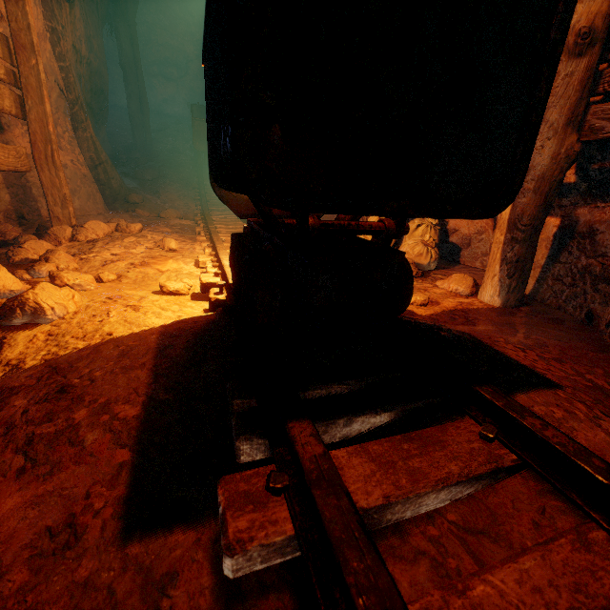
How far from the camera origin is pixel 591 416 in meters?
1.16

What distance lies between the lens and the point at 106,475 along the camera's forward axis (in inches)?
36.6

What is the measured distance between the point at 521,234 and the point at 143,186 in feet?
26.8

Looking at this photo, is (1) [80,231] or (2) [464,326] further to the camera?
(1) [80,231]

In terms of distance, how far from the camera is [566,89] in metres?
2.15

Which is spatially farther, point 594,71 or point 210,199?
point 210,199

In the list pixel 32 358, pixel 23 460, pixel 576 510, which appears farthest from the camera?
pixel 32 358

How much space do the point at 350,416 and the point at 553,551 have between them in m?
0.58

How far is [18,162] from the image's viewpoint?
3152mm

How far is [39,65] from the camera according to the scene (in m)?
3.16

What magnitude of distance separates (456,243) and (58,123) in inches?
249

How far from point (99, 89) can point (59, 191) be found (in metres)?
5.44

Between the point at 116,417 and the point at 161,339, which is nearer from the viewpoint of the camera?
the point at 116,417

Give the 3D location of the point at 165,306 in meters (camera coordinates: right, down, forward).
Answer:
(-1.00, 0.01, 2.18)

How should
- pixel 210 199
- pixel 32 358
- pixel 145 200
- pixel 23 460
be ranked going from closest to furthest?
pixel 23 460
pixel 32 358
pixel 145 200
pixel 210 199

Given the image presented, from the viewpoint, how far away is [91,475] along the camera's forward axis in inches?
36.1

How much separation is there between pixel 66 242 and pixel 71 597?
382cm

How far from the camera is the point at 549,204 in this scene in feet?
7.82

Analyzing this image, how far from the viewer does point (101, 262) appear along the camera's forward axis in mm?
2963

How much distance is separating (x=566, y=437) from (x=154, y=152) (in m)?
10.8

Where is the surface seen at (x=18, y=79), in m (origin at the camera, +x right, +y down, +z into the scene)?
(-3.08, -2.42, 3.28)

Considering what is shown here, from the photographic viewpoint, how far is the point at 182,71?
40.5 ft

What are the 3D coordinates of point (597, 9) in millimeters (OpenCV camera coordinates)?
(1868, -1892, 1950)
